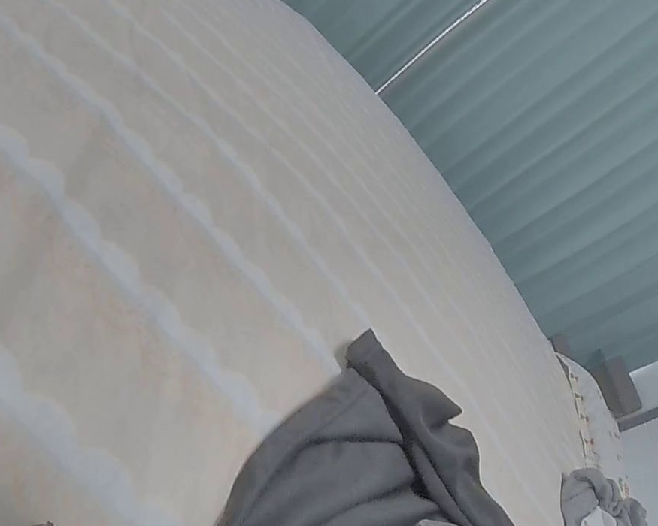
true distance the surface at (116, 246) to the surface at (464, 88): 160 centimetres.
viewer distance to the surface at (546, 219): 159 centimetres.
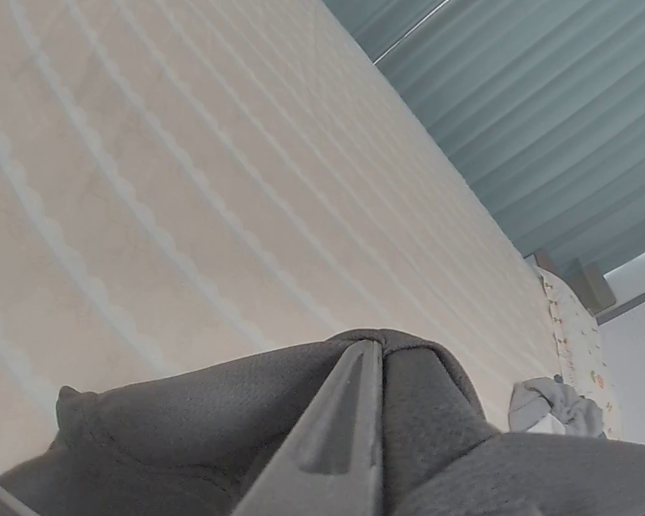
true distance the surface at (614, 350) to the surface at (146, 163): 173 centimetres.
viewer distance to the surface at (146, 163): 30 centimetres.
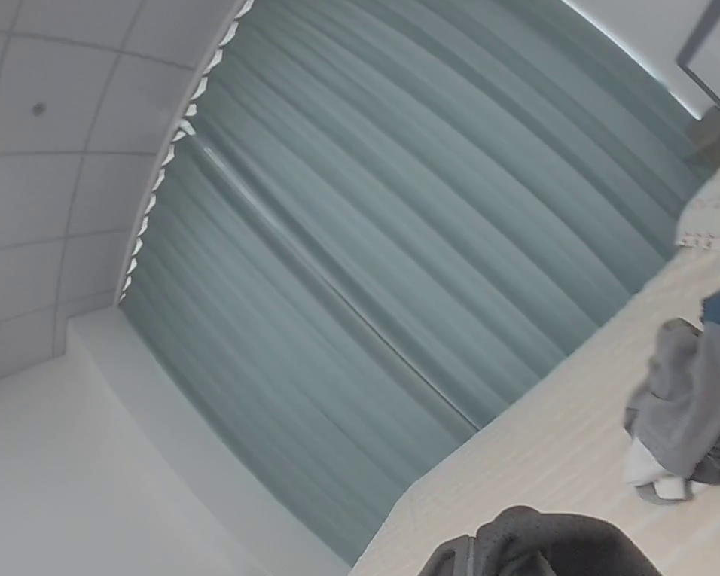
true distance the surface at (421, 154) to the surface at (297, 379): 144 centimetres.
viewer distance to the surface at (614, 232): 137 centimetres.
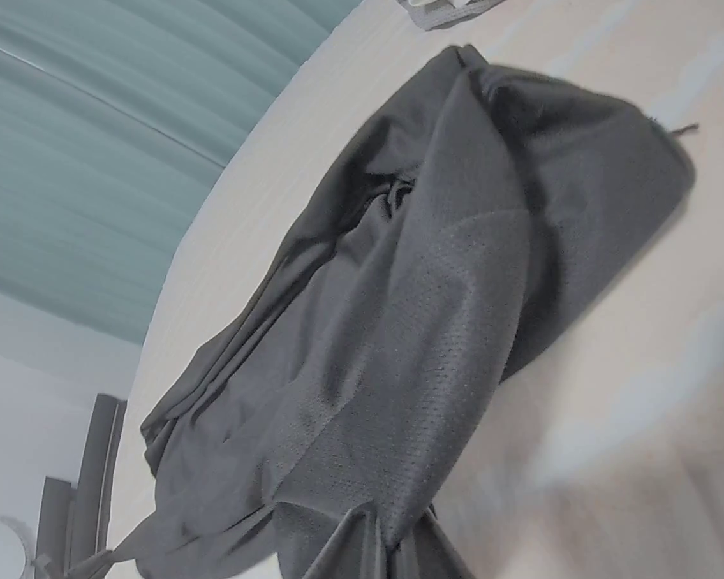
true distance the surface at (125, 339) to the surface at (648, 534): 292 centimetres.
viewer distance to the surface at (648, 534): 5 centimetres.
